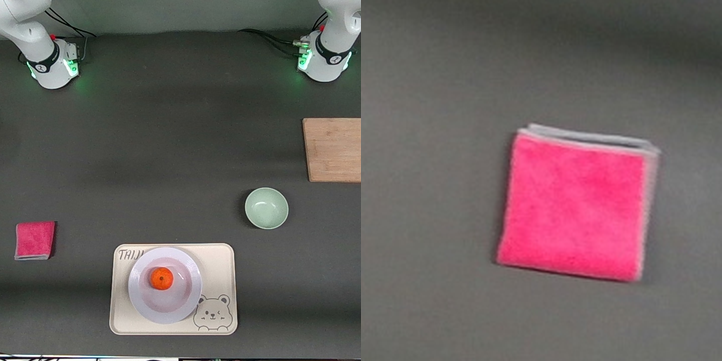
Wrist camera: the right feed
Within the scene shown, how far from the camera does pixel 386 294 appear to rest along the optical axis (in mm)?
577

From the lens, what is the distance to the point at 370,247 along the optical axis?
57.7 centimetres

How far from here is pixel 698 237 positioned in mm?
591

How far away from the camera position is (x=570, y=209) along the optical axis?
22.41 inches

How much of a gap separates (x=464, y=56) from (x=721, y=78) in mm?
223

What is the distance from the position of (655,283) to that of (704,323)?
2.13 inches

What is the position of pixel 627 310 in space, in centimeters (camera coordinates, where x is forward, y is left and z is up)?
(58.6, -7.3, -11.2)

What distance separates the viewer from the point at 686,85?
0.595m

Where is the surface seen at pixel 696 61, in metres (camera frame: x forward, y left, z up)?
(0.596, -0.133, 0.102)

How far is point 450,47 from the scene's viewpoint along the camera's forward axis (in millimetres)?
586

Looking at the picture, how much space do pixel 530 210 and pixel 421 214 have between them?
0.097m

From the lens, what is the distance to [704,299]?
0.590 metres

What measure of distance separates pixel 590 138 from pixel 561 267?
4.48 inches

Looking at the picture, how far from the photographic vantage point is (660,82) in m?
0.594

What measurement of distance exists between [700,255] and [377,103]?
1.017ft

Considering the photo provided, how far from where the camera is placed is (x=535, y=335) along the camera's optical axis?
1.909ft

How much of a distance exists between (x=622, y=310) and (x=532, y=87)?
0.208 m

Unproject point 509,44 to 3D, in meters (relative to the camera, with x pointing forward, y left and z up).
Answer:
(0.589, 0.029, 0.118)
